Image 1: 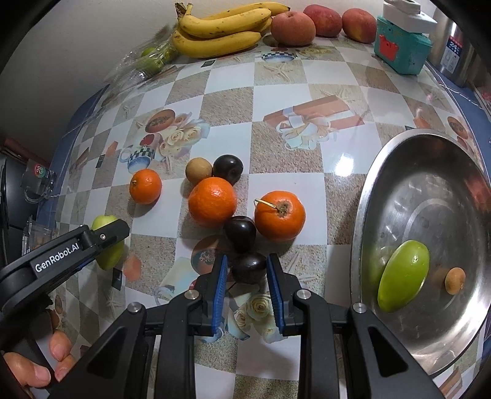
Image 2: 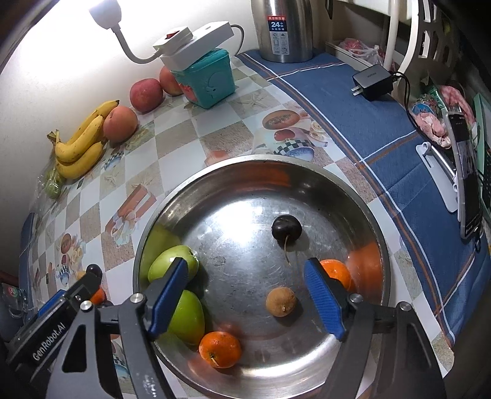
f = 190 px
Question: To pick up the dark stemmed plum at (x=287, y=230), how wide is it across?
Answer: 1.0 inches

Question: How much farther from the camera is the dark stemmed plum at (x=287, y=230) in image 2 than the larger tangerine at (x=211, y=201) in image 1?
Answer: 1.0 inches

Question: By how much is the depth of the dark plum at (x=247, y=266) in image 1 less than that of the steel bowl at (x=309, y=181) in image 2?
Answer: 1.7 inches

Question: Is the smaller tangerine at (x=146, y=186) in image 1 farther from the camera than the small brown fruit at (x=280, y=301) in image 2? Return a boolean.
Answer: true

